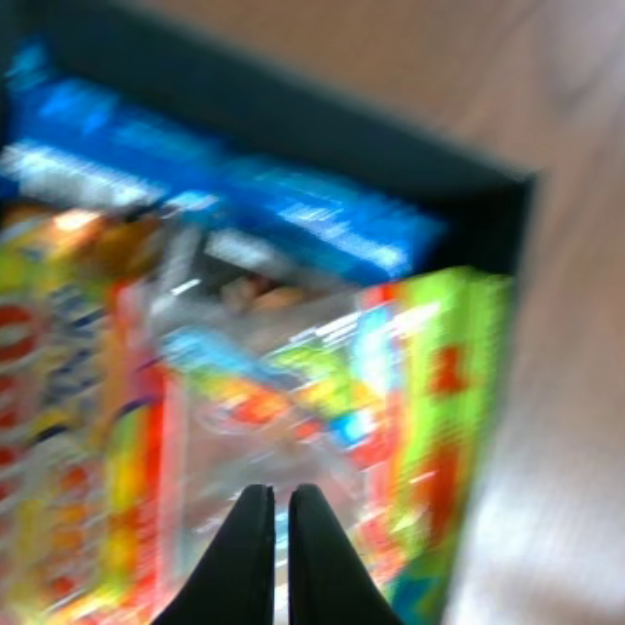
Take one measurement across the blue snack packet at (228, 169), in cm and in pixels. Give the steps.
True span ≈ 14.8 cm
Edges: (10, 122), (417, 211)
Apparent span = √((417 - 10)² + (211 - 122)²) = 417 px
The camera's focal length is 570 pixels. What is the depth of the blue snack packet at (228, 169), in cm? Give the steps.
Distance = focal length · true span / apparent span = 570 · 14.8 / 417 = 20.2 cm
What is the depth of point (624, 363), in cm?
29.7
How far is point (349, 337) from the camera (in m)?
0.18
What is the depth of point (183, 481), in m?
0.15
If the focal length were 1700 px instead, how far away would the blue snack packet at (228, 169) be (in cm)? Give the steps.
Distance = focal length · true span / apparent span = 1700 · 14.8 / 417 = 60.3 cm
